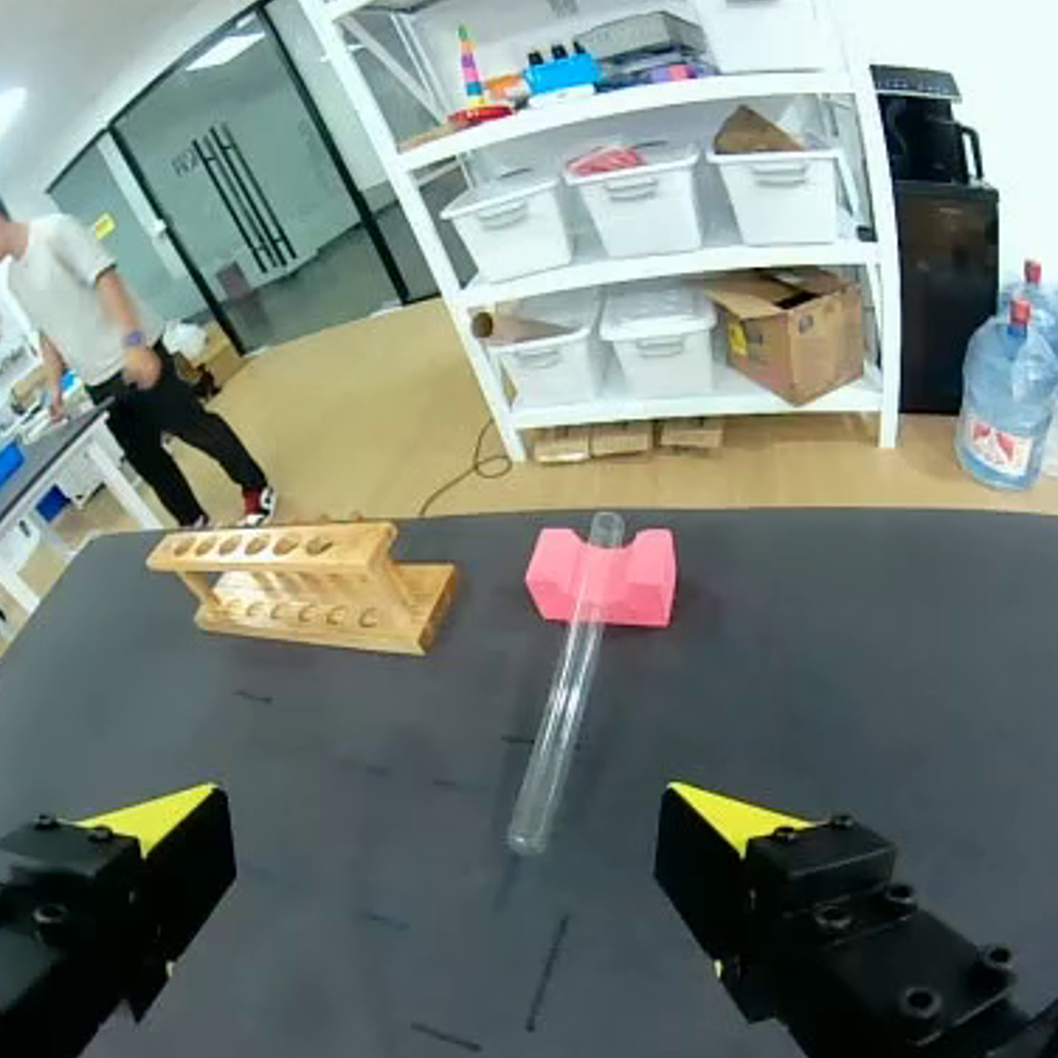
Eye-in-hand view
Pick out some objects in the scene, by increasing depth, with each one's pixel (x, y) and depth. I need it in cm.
pink foam block: [637, 583]; 31.1 cm
wooden test tube rack: [313, 583]; 42.3 cm
white plastic storage bin: [778, 198]; 94.8 cm
white plastic storage bin: [648, 209]; 109.6 cm
white metal shelf: [721, 251]; 110.9 cm
brown cardboard box: [800, 333]; 116.2 cm
white plastic storage bin: [510, 226]; 125.0 cm
white plastic storage bin: [659, 336]; 135.7 cm
white metal shelf: [733, 395]; 141.0 cm
white plastic storage bin: [569, 367]; 155.2 cm

